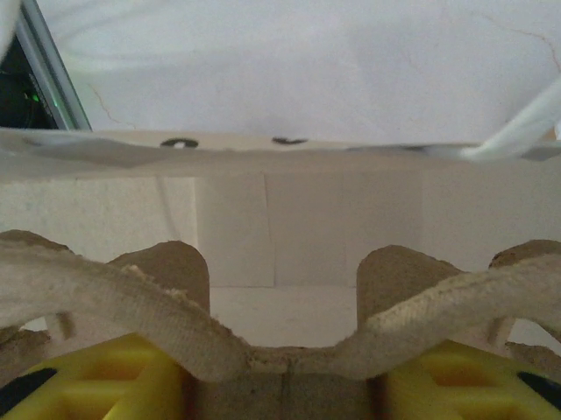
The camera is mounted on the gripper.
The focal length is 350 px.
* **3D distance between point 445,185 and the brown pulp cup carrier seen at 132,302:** 30.6 centimeters
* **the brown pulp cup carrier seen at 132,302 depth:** 5.7 centimeters
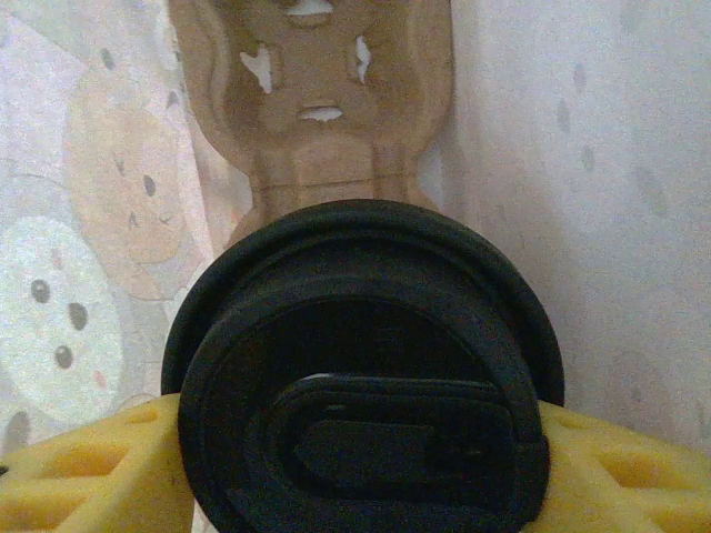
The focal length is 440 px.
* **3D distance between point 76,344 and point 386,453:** 8.8 centimeters
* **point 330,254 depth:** 8.0 centimeters
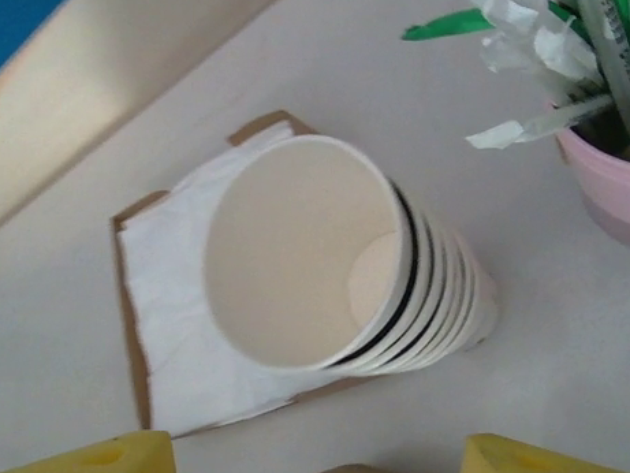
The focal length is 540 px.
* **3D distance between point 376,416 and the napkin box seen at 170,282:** 20.5 centimeters
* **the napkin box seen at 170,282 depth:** 45.7 centimeters
